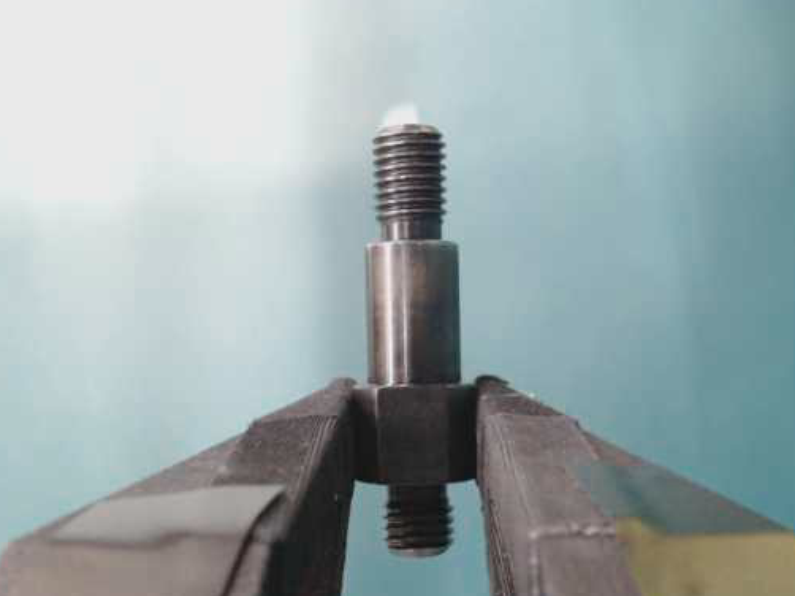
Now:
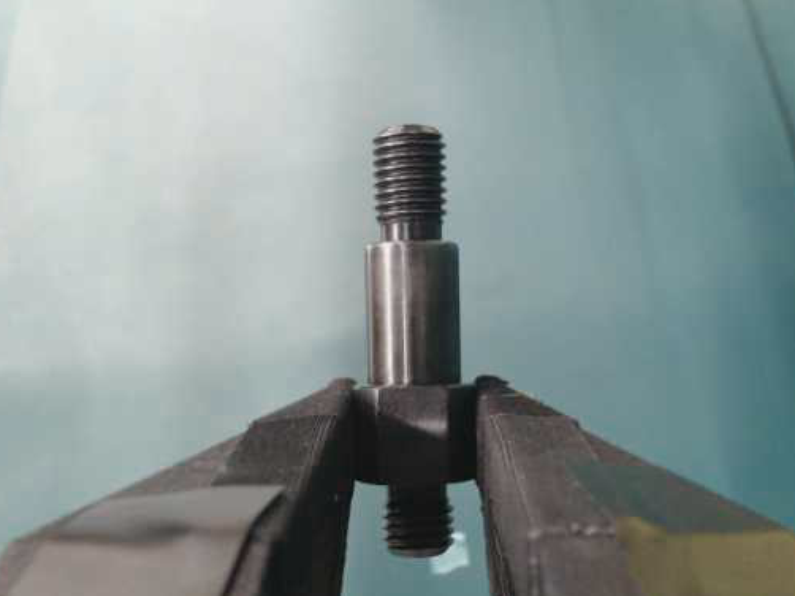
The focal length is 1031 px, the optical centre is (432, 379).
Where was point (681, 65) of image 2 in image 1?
out of view
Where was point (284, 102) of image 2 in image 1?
out of view
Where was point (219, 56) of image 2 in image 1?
out of view
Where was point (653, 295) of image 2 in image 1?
[668, 164]
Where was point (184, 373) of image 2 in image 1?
[159, 245]
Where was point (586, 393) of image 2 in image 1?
[593, 272]
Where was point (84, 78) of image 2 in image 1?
out of view
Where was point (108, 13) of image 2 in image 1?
out of view
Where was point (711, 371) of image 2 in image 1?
[729, 249]
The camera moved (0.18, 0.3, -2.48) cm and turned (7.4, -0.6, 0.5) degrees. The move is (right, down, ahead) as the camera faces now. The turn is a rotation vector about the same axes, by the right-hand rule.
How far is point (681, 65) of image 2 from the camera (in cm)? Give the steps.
In image 1: out of view, so can't triangulate
Depth by eye ≈ 43.6 cm
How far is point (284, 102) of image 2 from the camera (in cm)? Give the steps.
In image 1: out of view, so can't triangulate
Depth by eye ≈ 44.4 cm
